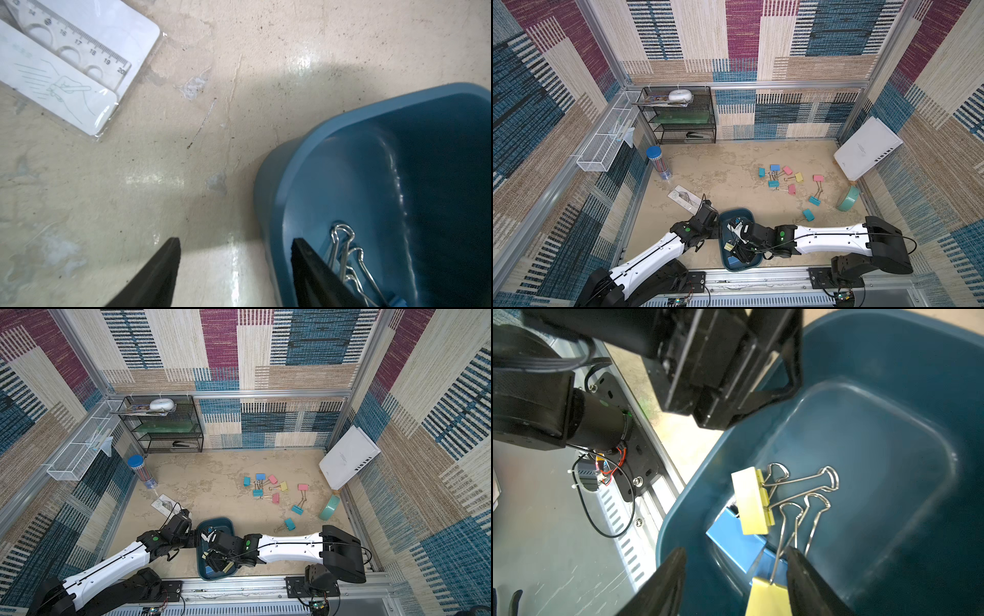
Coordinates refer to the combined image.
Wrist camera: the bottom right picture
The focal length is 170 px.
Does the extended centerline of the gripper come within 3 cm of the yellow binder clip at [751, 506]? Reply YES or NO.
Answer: YES
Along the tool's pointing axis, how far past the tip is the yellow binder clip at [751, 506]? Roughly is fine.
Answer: approximately 5 cm
